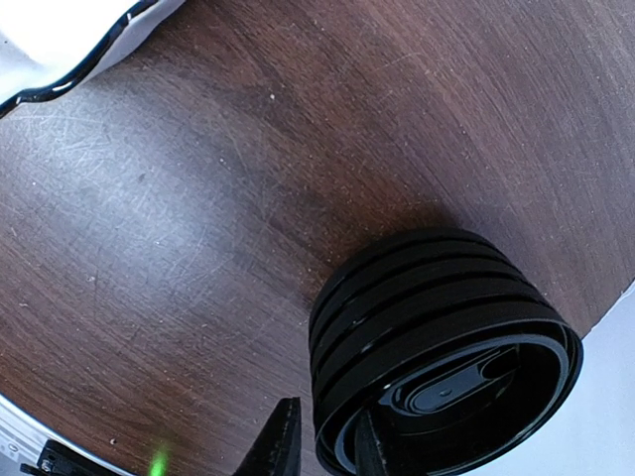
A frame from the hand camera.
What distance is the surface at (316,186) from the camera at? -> 0.122 meters
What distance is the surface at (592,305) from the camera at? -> 0.175 meters
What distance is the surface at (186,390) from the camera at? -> 0.156 meters
